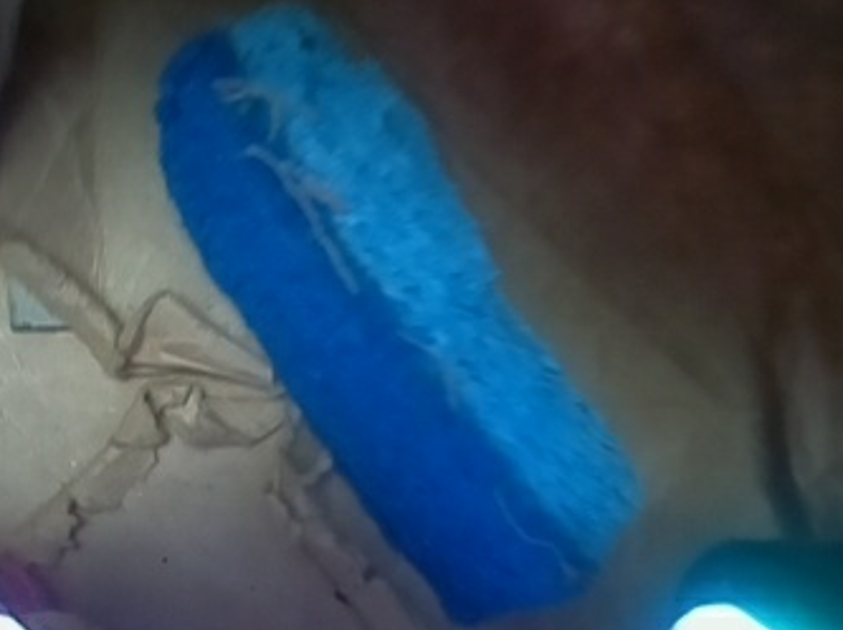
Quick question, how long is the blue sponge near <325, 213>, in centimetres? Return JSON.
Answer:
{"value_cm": 6.9}
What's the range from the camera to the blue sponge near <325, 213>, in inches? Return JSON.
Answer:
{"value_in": 3.4}
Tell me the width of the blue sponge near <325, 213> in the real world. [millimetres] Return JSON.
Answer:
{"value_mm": 27}
